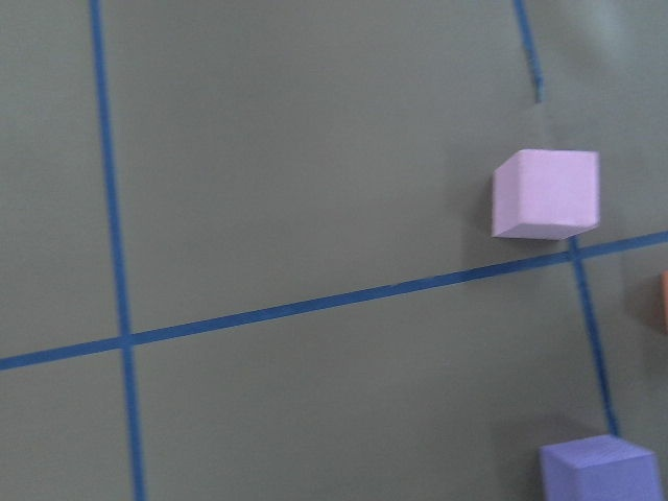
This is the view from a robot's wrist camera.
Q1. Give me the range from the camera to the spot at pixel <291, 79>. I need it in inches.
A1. ~17.3 in

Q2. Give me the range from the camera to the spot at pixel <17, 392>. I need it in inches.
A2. ~15.4 in

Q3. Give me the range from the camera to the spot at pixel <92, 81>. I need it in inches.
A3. ~16.8 in

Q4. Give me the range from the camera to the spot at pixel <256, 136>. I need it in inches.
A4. ~17.0 in

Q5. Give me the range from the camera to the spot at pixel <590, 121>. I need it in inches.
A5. ~18.0 in

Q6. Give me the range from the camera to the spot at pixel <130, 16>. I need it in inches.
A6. ~17.1 in

